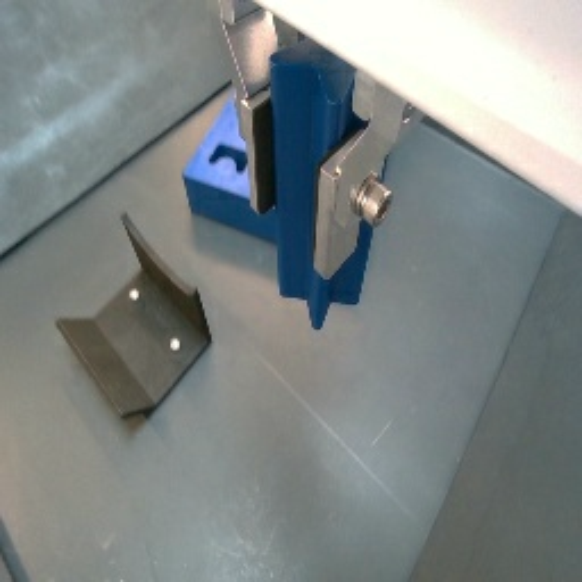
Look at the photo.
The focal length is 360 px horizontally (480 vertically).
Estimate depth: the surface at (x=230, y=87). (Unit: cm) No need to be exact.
around 61 cm

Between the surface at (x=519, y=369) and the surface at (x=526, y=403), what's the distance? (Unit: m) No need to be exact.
around 0.04 m

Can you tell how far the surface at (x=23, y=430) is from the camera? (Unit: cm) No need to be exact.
around 35 cm

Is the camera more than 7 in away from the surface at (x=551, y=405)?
yes

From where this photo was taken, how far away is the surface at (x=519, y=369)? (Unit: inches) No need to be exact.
around 14 in

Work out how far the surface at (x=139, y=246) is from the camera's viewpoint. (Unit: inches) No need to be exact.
around 15 in

